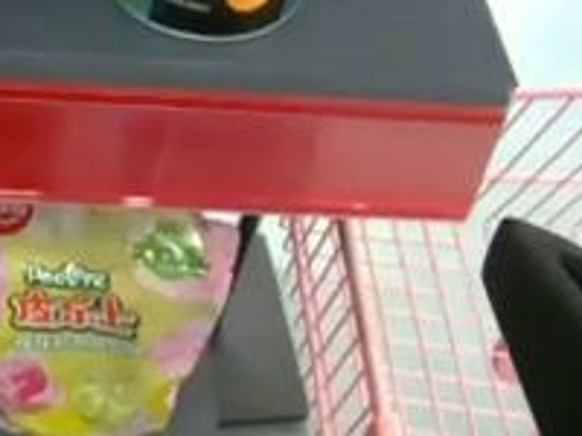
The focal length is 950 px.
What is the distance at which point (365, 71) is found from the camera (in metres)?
0.320

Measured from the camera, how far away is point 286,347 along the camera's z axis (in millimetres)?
1344

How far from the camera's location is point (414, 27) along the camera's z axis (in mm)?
339

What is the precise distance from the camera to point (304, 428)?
4.280ft

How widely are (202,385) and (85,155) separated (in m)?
0.440

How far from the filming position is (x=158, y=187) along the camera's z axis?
31.3 centimetres

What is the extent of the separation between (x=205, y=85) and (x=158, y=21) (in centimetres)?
2.6

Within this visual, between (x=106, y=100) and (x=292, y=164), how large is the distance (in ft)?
0.216

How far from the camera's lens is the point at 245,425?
4.197ft

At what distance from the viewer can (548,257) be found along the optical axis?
124 millimetres

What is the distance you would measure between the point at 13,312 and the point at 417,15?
0.330 meters

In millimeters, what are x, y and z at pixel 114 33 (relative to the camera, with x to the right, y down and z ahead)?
(-55, -58, 300)

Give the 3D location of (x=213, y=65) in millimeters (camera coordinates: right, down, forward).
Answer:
(-25, -47, 304)

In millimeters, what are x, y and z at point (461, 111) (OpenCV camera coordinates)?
(51, -33, 329)

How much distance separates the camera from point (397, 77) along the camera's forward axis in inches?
12.68

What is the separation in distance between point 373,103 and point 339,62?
1.7 cm

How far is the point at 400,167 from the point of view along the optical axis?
1.096ft
